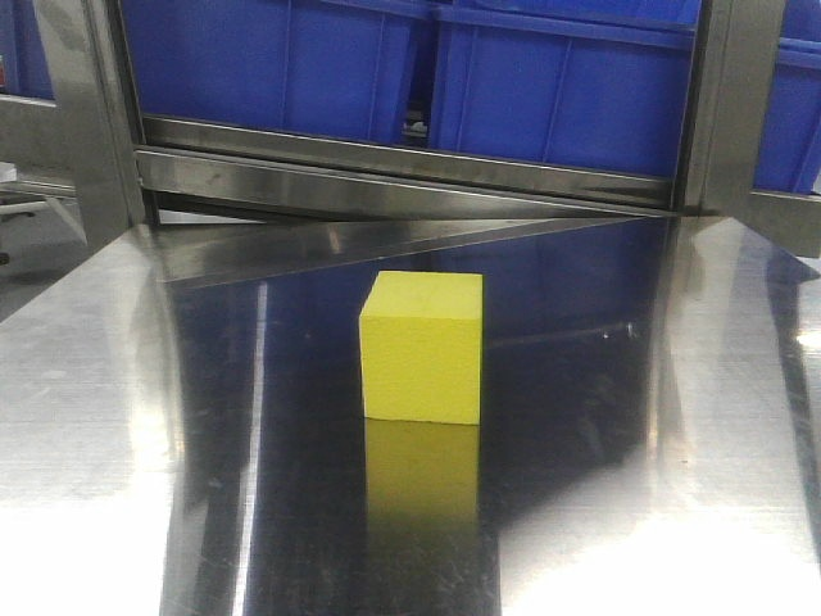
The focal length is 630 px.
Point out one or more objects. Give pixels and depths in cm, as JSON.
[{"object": "yellow foam block", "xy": [421, 331], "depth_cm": 30.7}, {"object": "blue bin", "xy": [26, 73], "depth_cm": 71.3}, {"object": "stainless steel shelf rack", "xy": [249, 234], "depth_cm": 68.0}]
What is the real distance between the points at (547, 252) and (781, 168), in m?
0.281
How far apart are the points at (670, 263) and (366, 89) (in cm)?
39.8
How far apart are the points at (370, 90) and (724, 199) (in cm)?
39.8
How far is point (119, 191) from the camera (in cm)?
65.0
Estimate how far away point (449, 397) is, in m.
0.318
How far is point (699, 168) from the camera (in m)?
0.648
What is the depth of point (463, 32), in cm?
67.2
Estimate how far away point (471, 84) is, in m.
0.695
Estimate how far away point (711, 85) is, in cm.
61.6
